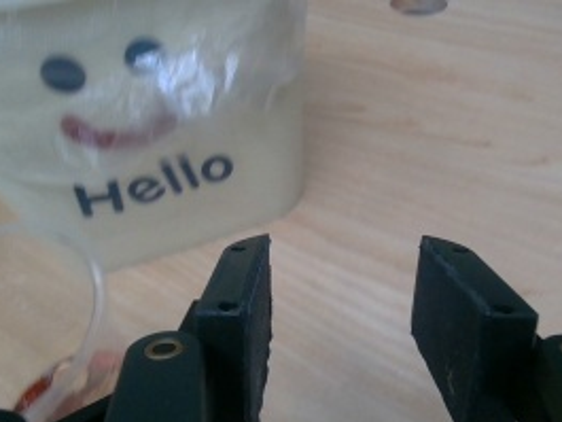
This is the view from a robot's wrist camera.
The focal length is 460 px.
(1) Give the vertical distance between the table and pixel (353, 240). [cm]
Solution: It's 0.0 centimeters up.
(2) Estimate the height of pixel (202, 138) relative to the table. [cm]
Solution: It's 6.7 centimeters up.
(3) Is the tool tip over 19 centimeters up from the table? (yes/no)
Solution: no
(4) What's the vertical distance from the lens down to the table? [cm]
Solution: It's 18.5 centimeters up.
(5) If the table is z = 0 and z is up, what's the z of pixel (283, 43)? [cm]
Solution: It's 9.8 centimeters up.
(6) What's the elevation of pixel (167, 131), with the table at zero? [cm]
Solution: It's 7.5 centimeters up.
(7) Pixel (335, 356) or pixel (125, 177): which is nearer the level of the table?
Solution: Pixel (335, 356) is lower.
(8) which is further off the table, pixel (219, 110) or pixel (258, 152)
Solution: Pixel (219, 110) is higher.
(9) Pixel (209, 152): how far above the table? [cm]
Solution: Its height is 5.9 centimeters.
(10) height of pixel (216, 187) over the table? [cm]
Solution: Its height is 3.8 centimeters.
